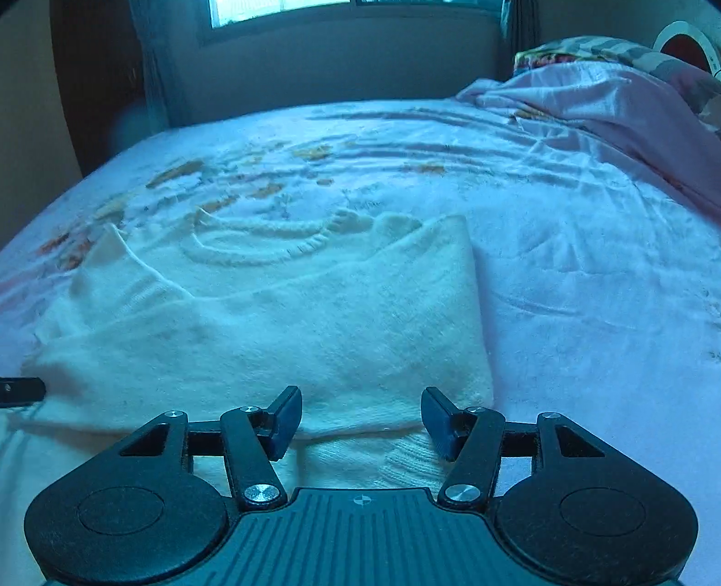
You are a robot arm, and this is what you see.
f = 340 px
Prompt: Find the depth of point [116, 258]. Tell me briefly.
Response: The camera is 29.8 centimetres from point [116, 258].

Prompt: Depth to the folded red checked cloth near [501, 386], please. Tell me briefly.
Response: There isn't a folded red checked cloth in this view.

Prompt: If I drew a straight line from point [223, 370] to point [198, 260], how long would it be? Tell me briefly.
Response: roughly 14.0 centimetres

